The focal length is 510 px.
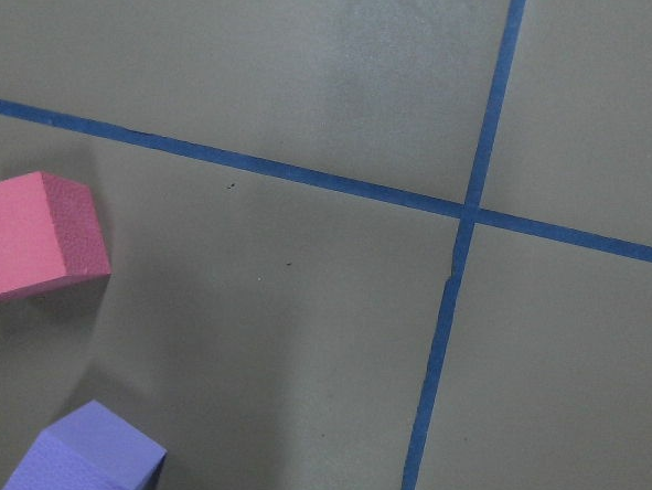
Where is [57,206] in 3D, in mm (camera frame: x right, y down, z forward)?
(-152, -22, 290)

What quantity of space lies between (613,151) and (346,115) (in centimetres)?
17.7

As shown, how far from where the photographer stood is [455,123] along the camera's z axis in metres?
0.34

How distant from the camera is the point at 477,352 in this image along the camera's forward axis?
0.33m

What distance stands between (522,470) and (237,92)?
1.018ft

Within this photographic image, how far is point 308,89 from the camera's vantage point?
0.34 metres

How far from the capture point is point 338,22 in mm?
338

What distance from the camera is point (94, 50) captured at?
13.40 inches

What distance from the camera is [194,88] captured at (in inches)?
13.33

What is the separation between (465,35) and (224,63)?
160 millimetres

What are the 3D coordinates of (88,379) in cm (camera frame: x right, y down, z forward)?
(-15.5, 8.8, 33.5)

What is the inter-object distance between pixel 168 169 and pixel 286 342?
0.454ft

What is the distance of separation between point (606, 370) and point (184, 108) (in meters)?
0.33

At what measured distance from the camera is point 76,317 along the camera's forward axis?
336 millimetres

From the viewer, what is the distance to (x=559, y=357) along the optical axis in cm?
33.2

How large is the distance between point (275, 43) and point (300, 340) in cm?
19.7

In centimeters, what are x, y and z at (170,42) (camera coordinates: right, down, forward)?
(-10.3, -13.5, 34.0)

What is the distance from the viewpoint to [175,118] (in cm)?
33.8
